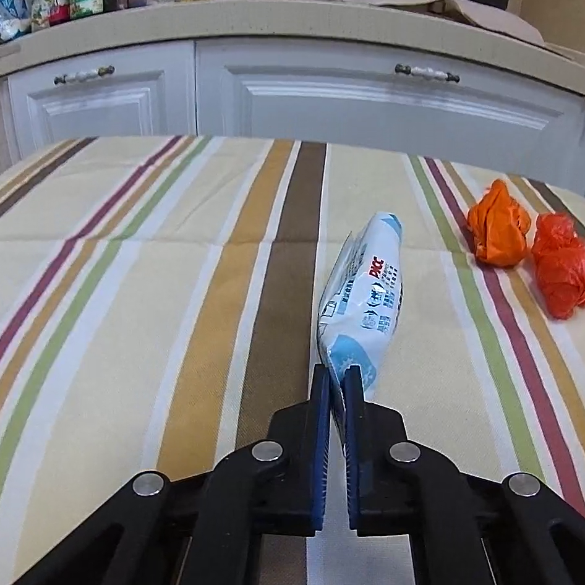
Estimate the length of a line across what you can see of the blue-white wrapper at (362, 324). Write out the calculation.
Actual size: about 2.9 cm
Edge pixels: (318, 314), (393, 331)
Apparent size = sqrt((393 - 318)^2 + (331 - 314)^2) = 77 px
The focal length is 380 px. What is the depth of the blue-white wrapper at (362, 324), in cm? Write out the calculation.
Depth = focal length * actual size / apparent size = 380 * 2.9 / 77 = 14.3 cm
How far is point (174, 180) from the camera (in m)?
0.324
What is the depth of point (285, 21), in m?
0.483
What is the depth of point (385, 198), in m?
0.330
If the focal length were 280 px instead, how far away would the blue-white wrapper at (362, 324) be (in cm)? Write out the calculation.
Depth = focal length * actual size / apparent size = 280 * 2.9 / 77 = 10.5 cm
